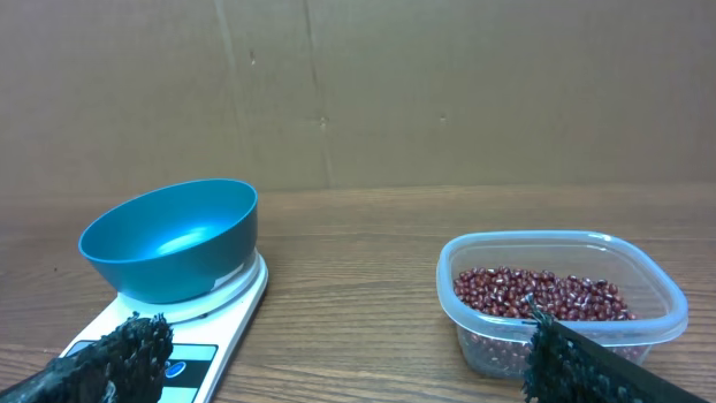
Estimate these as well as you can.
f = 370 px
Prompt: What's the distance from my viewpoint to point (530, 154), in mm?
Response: About 575 millimetres

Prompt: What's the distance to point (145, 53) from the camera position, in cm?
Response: About 60.3 centimetres

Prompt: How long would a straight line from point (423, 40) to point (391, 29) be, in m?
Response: About 0.047 metres

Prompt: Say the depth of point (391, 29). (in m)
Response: About 0.533 metres

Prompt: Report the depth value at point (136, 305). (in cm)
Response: About 34.2 centimetres

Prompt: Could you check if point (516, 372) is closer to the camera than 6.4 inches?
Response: No

